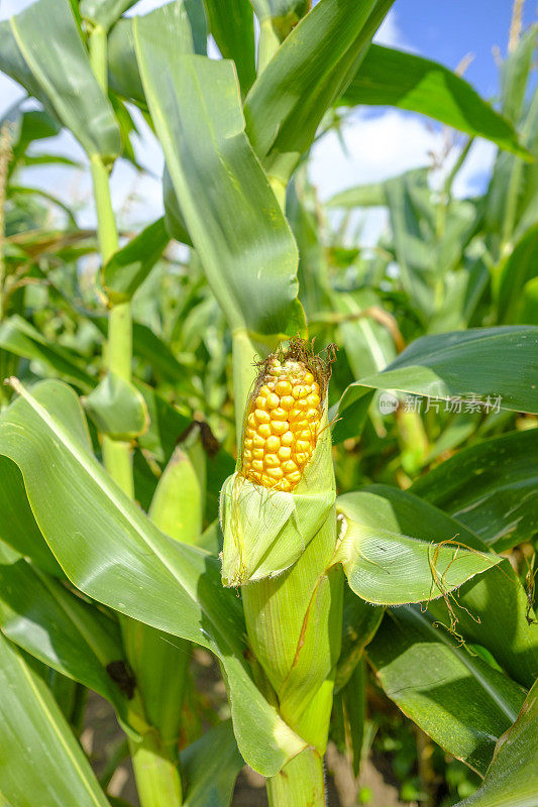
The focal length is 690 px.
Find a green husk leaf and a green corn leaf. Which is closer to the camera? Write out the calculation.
Green husk leaf: pixel (275, 517), depth ≈ 38.8 cm
Green corn leaf: pixel (427, 95), depth ≈ 62.2 cm
Compare the depths: 38.8 < 62.2
Answer: green husk leaf
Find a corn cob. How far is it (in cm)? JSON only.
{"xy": [279, 468], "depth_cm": 40.3}
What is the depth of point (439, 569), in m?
0.40
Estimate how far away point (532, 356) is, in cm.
48.1
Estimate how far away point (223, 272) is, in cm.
45.6
